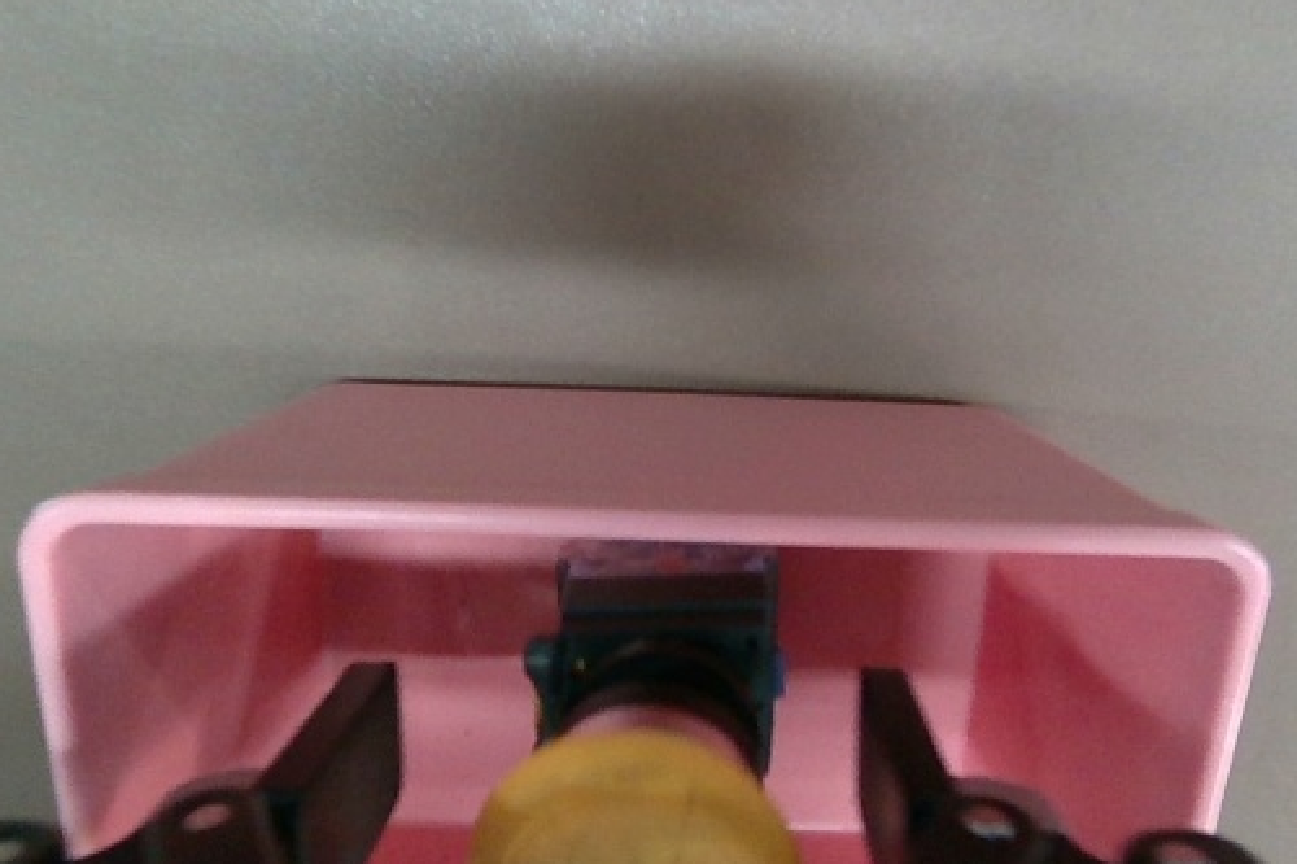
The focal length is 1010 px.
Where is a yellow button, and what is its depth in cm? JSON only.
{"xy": [629, 847], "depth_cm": 10.9}
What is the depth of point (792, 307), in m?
0.184
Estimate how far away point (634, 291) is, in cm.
18.2
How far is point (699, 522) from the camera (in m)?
0.118
